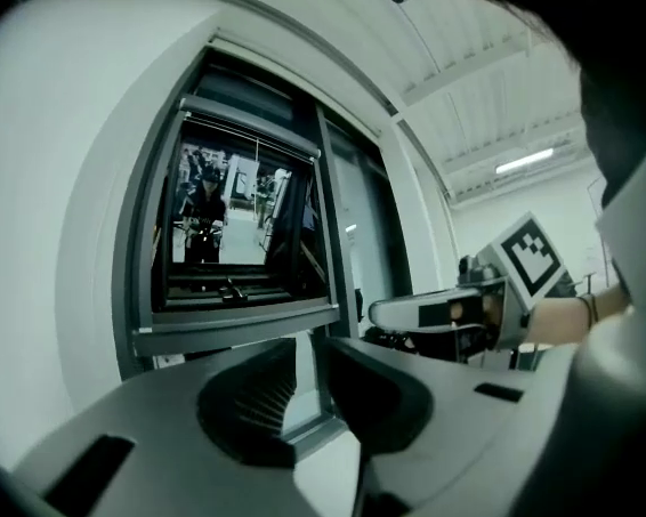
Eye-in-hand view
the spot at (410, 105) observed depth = 1.2 m
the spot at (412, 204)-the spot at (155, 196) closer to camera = the spot at (155, 196)
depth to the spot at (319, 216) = 0.8 m
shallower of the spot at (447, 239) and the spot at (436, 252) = the spot at (436, 252)
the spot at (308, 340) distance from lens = 0.9 m
